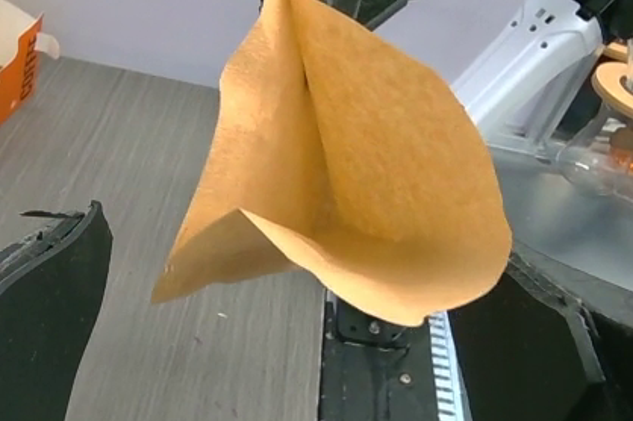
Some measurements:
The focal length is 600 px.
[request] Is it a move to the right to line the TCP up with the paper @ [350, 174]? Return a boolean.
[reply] True
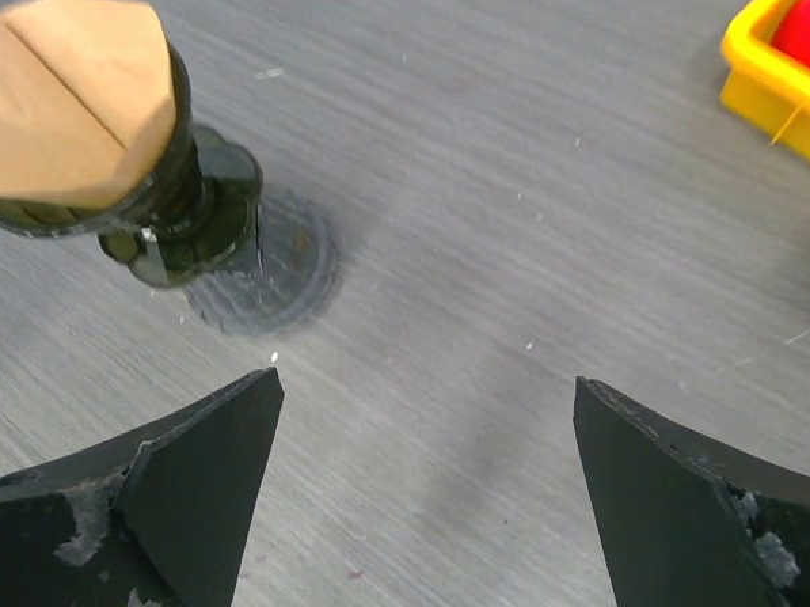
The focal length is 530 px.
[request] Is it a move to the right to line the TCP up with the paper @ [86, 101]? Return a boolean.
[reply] False
